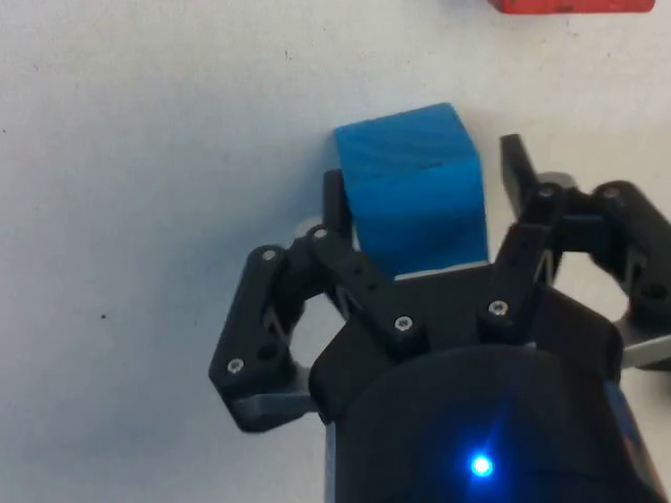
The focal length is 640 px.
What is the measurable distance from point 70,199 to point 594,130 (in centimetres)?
22.7

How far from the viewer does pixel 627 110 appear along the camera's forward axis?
274mm

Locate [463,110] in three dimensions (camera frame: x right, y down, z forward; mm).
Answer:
(53, -63, 267)

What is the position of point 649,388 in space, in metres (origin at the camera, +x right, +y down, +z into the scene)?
(0.187, 0.075, 0.386)

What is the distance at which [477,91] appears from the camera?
0.262 m

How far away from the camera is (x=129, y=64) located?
24.2cm

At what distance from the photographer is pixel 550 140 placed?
0.279 m

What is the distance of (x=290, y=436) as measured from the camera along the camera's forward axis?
0.381m

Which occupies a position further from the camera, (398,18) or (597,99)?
(597,99)

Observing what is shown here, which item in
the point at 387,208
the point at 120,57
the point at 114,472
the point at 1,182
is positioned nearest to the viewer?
the point at 387,208

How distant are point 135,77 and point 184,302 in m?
0.113

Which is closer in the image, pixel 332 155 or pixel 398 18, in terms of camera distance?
pixel 398 18

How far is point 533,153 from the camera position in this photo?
282mm

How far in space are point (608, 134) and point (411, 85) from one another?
0.303 feet

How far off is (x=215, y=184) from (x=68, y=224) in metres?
0.067

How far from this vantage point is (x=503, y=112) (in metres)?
0.269

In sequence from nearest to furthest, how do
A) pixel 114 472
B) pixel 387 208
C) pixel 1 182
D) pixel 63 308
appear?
pixel 387 208 → pixel 1 182 → pixel 63 308 → pixel 114 472

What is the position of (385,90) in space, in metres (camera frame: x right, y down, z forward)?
(0.019, -0.070, 0.258)

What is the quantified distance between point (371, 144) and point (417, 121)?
2.1cm

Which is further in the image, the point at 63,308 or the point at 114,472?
the point at 114,472

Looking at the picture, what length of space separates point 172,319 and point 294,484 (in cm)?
15.6

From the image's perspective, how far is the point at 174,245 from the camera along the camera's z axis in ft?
0.961

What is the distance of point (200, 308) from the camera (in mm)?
316
